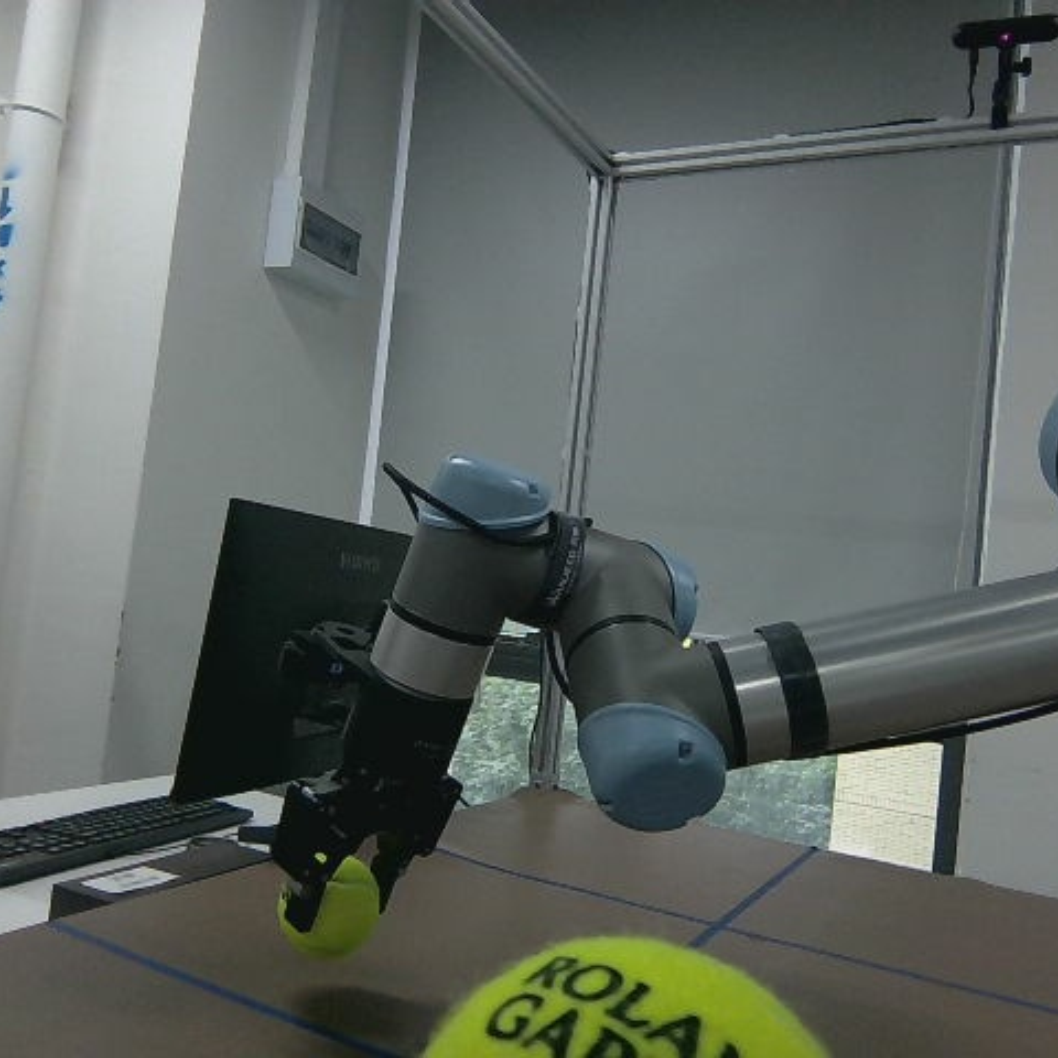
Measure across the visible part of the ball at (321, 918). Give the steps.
Real size ~ 6.4 cm
Edges: (287, 937), (377, 890)
Size in pixels = sqrt((377 - 287)**2 + (937 - 890)**2) = 102 px
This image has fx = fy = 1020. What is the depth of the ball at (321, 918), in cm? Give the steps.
Depth = focal length * real size / size in pixels = 1020 * 6.4 / 102 = 64.0 cm
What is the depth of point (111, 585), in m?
2.370
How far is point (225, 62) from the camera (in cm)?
250.4
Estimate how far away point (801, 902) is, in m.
1.039
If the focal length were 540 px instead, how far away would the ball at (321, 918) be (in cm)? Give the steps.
Depth = focal length * real size / size in pixels = 540 * 6.4 / 102 = 33.9 cm
